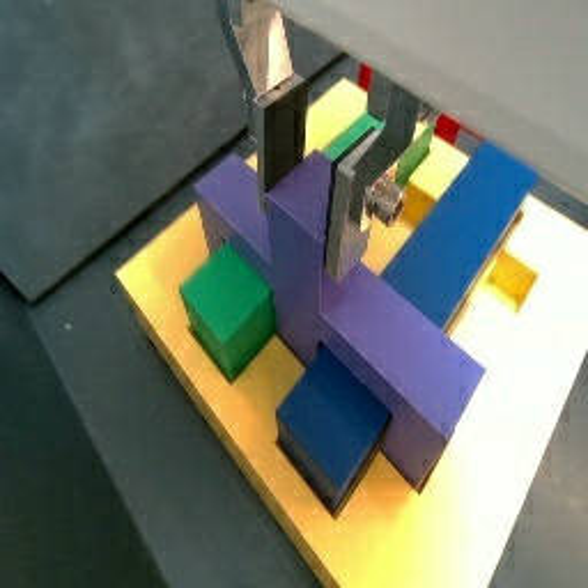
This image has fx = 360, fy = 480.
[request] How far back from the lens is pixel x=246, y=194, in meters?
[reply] 0.196
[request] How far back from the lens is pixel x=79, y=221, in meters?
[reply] 0.292
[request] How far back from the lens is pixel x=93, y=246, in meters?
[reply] 0.298
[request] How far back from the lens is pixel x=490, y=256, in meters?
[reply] 0.204
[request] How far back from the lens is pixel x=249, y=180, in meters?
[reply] 0.200
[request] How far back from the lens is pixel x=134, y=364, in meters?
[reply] 0.258
